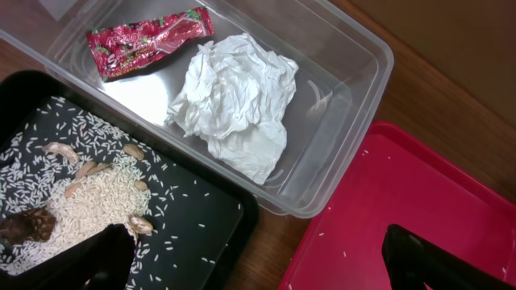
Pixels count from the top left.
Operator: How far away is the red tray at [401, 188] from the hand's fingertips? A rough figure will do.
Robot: From the end effector fingertips to the red tray at [401, 188] it is 12 in.
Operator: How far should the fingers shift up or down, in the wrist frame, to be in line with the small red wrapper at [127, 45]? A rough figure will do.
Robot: Measured in the wrist cam image, the small red wrapper's vertical distance from the end effector's aim line is 2 in up.
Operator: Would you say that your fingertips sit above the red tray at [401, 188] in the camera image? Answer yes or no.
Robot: No.
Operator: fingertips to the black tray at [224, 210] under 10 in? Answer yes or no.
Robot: yes
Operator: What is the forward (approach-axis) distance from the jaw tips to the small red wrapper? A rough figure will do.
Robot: Projected onto the approach axis, the distance from the fingertips to the small red wrapper comes to 9 in.
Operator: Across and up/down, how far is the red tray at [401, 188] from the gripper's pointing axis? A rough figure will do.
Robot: To center the red tray at [401, 188] on the tool axis, the gripper moves 7 in right and 5 in down.
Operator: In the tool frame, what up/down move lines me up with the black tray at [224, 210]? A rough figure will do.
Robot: The up/down move of the end effector in its own frame that lines it up with the black tray at [224, 210] is 5 in down.
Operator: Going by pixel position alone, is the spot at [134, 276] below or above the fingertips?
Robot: In the 2D image, the spot at [134, 276] is below the fingertips.
